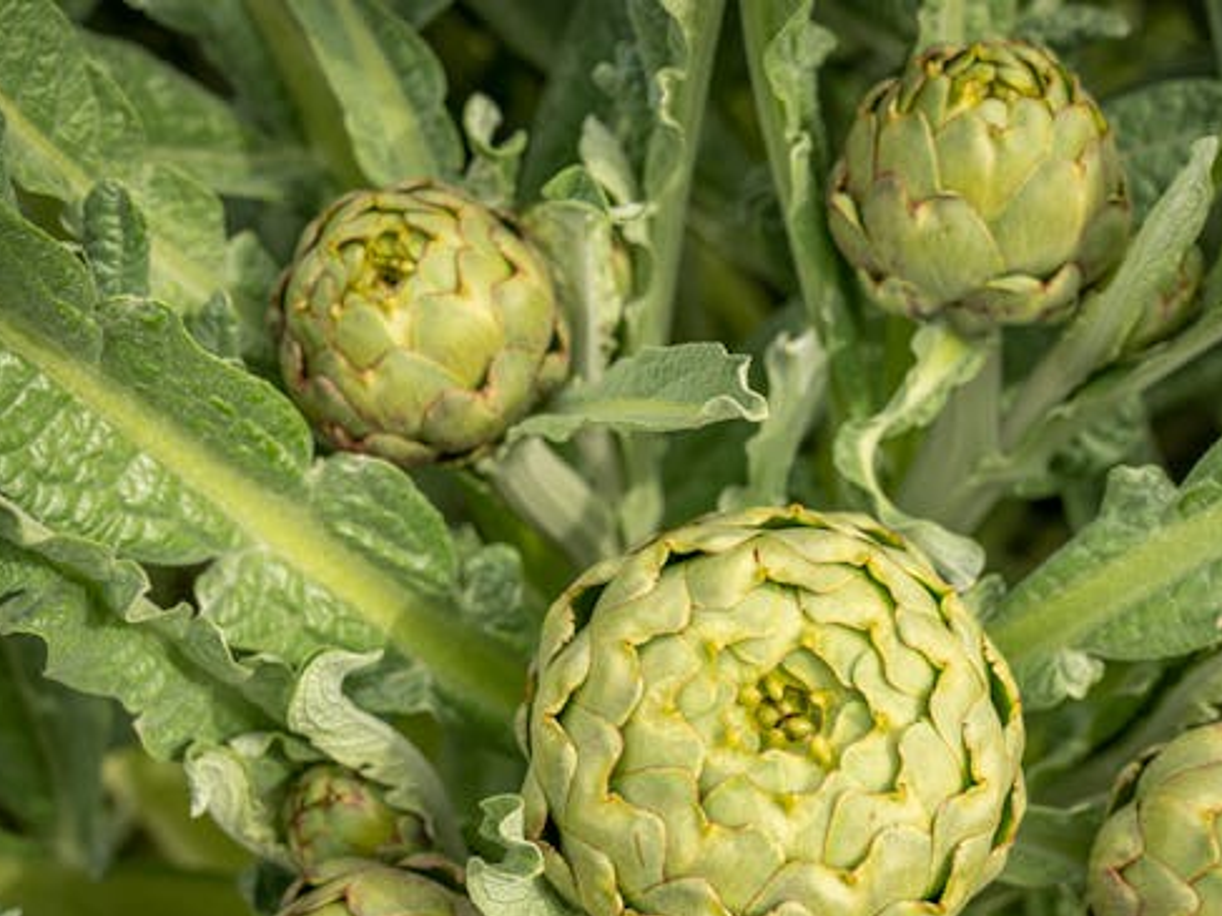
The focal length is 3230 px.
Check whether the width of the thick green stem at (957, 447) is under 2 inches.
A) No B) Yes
B)
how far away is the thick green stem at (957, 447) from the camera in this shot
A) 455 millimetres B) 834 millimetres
B)
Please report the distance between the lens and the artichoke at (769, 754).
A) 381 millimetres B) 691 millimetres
B)
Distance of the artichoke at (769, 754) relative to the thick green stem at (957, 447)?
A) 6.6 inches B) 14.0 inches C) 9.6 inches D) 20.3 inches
A)
